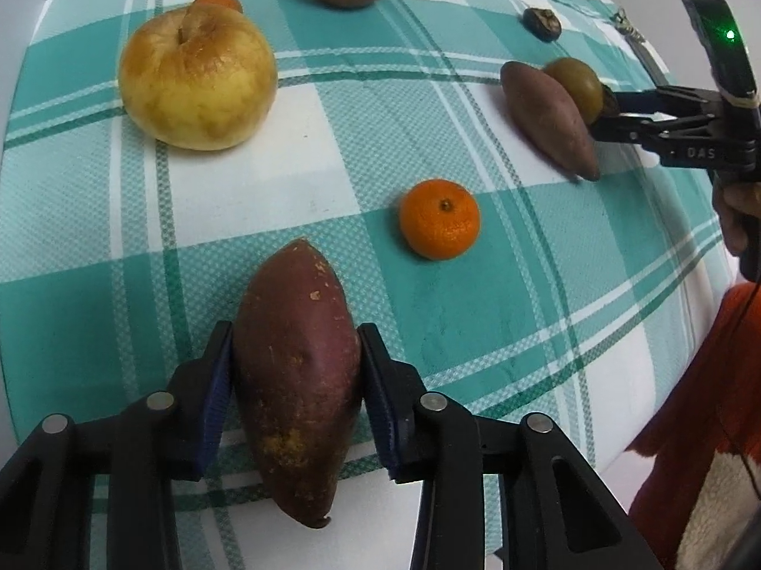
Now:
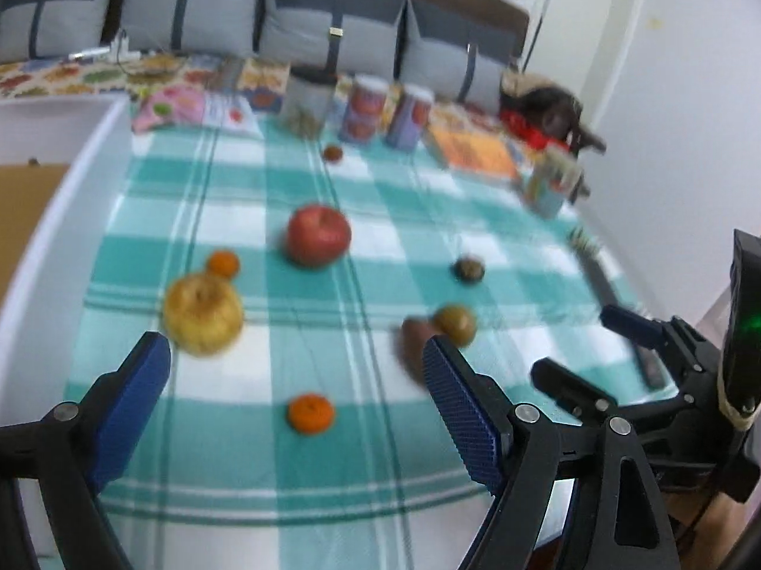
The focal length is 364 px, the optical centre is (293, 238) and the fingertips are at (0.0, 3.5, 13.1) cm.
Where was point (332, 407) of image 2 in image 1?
[473, 199]
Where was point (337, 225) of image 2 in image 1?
out of view
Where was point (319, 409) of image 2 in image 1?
[457, 205]
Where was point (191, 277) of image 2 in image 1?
[163, 18]
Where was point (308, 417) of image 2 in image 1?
[440, 225]
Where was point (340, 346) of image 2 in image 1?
[434, 103]
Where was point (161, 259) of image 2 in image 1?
[114, 40]
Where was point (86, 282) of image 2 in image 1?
[5, 116]
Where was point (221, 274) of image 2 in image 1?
[217, 4]
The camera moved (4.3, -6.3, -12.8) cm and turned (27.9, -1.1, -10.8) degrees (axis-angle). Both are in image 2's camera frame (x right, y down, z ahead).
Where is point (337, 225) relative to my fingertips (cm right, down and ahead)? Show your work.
Same point in image 1: out of view, so can't triangulate
Depth by eye ≈ 36.6 cm
Right of the camera = (x - centre x) · depth / focal length = (337 - 293) · 36.6 / 364 = 4.4 cm
Down from the camera = (y - centre y) · depth / focal length = (225 - 238) · 36.6 / 364 = -1.3 cm
Offset = (right, down, depth) - fingertips = (4.4, -1.3, 36.6) - (0.0, 3.5, 13.1) = (4.4, -4.8, 23.5) cm
Between the fingers? no
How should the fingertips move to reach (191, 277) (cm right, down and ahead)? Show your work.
Same point in image 1: (163, 18)
Lens distortion: too large to triangulate
Depth by eye ≈ 28.5 cm
Right of the camera ≈ -8.3 cm
Down from the camera ≈ 3.1 cm
Offset = (right, down, depth) - fingertips = (-8.3, 3.1, 28.5) - (0.0, 3.5, 13.1) = (-8.3, -0.4, 15.4) cm
Between the fingers? no
